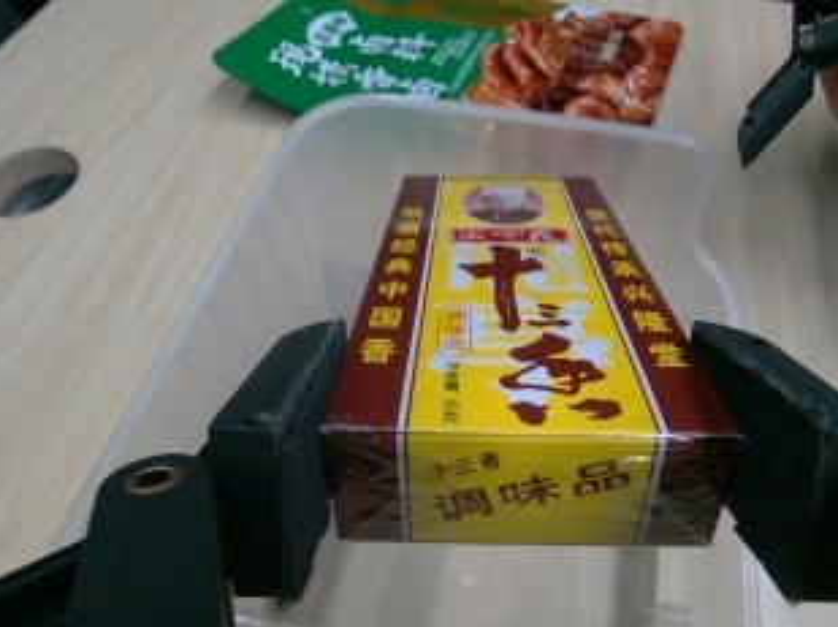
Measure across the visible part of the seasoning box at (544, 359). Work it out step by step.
Actual span ≈ 5.3 cm
Opposite edges: (346, 356), (696, 362)
Span in the image = sqrt((696 - 346)^2 + (362 - 356)^2) = 350 px
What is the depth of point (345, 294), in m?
0.199
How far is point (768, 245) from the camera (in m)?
0.272
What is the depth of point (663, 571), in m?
0.195
